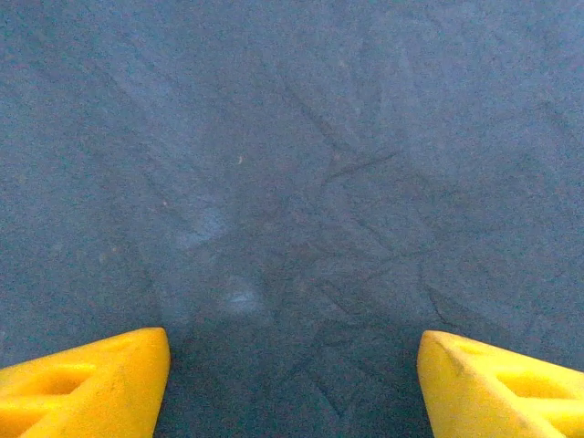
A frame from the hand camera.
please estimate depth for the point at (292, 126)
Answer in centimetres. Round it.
Roughly 9 cm.
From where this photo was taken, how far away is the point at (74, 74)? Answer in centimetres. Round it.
That's 9 cm.
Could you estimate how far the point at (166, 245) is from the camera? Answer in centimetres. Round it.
9 cm, roughly.
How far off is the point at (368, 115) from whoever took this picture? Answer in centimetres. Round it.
About 9 cm from the camera.
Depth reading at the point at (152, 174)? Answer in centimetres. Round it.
It's about 9 cm away.
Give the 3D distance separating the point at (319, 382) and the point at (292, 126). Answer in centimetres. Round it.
7 cm or so.
